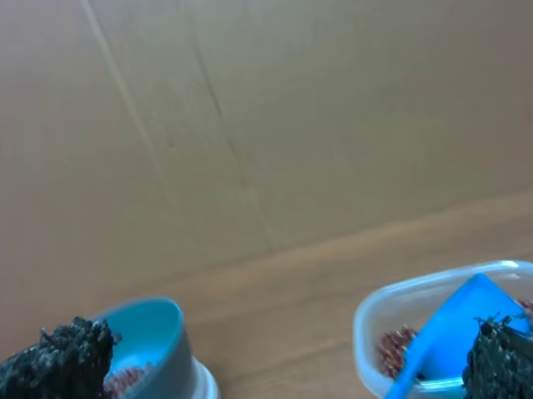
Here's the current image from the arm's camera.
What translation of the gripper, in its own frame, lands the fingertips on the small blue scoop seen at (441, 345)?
right by 9.4 cm, down by 11.0 cm, forward by 10.8 cm
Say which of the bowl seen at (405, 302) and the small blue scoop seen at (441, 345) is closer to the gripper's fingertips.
small blue scoop
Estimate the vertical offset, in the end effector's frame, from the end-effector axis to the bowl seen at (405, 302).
down by 14.1 cm
